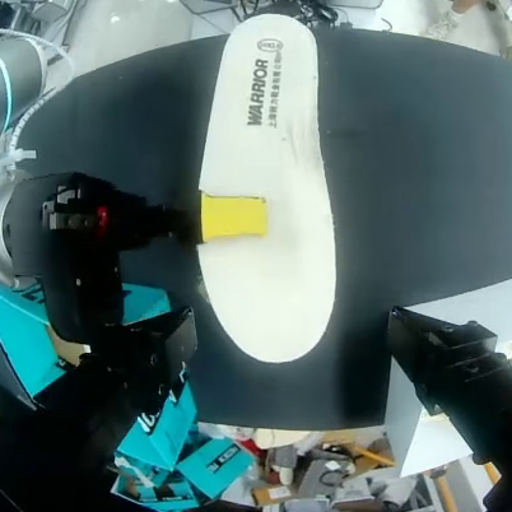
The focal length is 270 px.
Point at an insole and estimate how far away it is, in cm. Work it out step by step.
Pixel: (261, 171)
Edges: (199, 189), (327, 189)
Span in pixels = 327 - 199 = 128 px
Actual span ~ 7.8 cm
Depth = focal length * actual span / span in pixels = 270 * 7.8 / 128 = 16.5 cm
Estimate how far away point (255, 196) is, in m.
0.16
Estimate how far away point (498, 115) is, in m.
0.30
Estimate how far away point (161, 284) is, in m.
0.36
